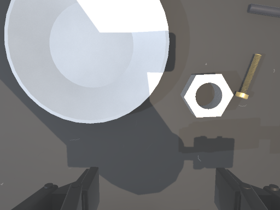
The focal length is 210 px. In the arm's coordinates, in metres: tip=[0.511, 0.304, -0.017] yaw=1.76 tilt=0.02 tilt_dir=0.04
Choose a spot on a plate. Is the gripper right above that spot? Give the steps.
Plate: at (87, 54)
Where the gripper would land: (152, 147)
Offset right in the image ≈ -0.062 m
Offset up in the image ≈ 0.094 m
Image right, in the arm's axes = (cos(yaw), sin(yaw)) = (cos(1.76), sin(1.76)) = (-0.188, 0.982)
Image up, in the arm's axes = (-sin(yaw), cos(yaw)) = (-0.982, -0.188)
Move = offset right × image right + offset up × image up = -0.062 × (-0.188, 0.982) + 0.094 × (-0.982, -0.188) = (-0.081, -0.079) m
Goal = tip + move = (0.511, 0.304) + (-0.081, -0.079) = (0.430, 0.225) m
Length of the move = √((-0.081)² + (-0.079)²) = 0.113 m
Lined up (within 0.02 m)? 0.113 ≥ 0.02, so no
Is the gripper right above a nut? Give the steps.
Nut: at (217, 100)
Where the gripper would land: (152, 147)
Offset right in the image ≈ 0.061 m
Offset up in the image ≈ 0.051 m
Image right, in the arm's axes = (cos(yaw), sin(yaw)) = (cos(1.76), sin(1.76)) = (-0.188, 0.982)
Image up, in the arm's axes = (-sin(yaw), cos(yaw)) = (-0.982, -0.188)
Move = offset right × image right + offset up × image up = 0.061 × (-0.188, 0.982) + 0.051 × (-0.982, -0.188) = (-0.062, 0.050) m
Goal = tip + move = (0.511, 0.304) + (-0.062, 0.050) = (0.449, 0.354) m
Length of the move = √((-0.062)² + 0.050²) = 0.080 m
Lined up (within 0.02 m)? 0.080 ≥ 0.02, so no
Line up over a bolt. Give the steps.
Bolt: at (249, 77)
Where the gripper would land: (152, 147)
Offset right in the image ≈ 0.091 m
Offset up in the image ≈ 0.073 m
Image right, in the arm's axes = (cos(yaw), sin(yaw)) = (cos(1.76), sin(1.76)) = (-0.188, 0.982)
Image up, in the arm's axes = (-sin(yaw), cos(yaw)) = (-0.982, -0.188)
Move = offset right × image right + offset up × image up = 0.091 × (-0.188, 0.982) + 0.073 × (-0.982, -0.188) = (-0.089, 0.076) m
Goal = tip + move = (0.511, 0.304) + (-0.089, 0.076) = (0.422, 0.380) m
Length of the move = √((-0.089)² + 0.076²) = 0.117 m
Lined up before the move (within 0.02 m)? 0.117 ≥ 0.02, so no
